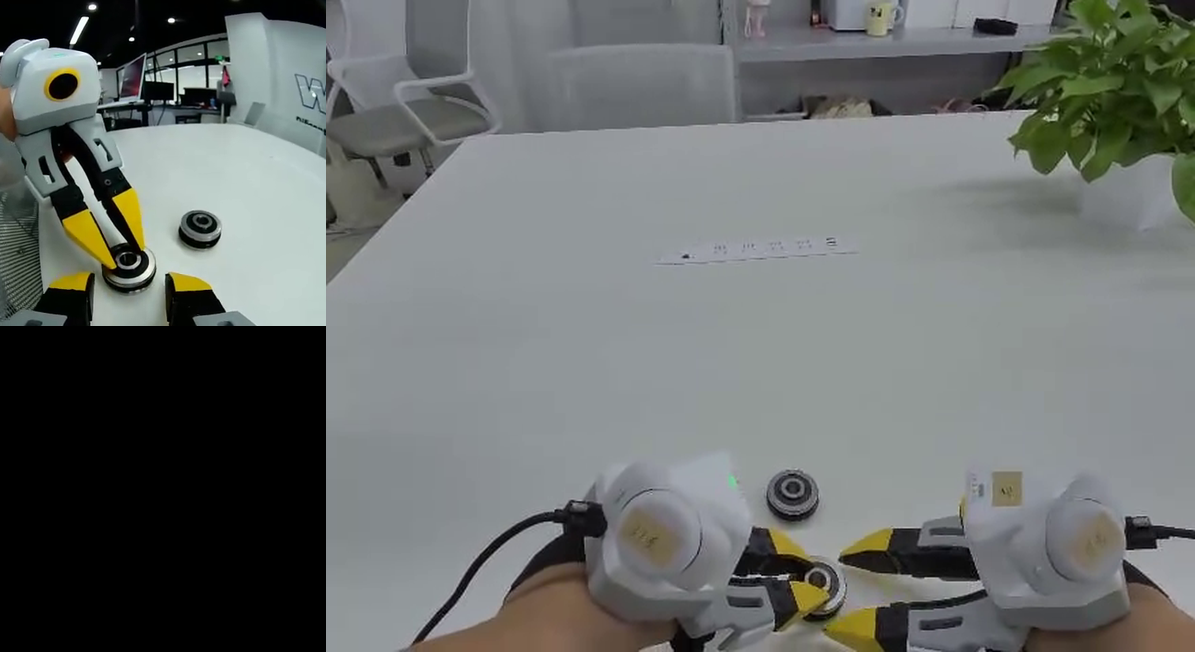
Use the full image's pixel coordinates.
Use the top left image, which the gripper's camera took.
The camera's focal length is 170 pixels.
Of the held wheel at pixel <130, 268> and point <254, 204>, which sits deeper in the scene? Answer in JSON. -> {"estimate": "point <254, 204>"}
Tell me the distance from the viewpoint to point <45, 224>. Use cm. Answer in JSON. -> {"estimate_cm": 15.9}
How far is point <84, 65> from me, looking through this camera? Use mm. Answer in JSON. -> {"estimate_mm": 91}
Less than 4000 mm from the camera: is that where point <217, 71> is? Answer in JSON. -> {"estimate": true}
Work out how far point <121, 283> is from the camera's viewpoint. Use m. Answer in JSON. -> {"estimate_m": 0.095}
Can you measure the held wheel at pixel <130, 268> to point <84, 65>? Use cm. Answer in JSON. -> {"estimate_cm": 14.1}
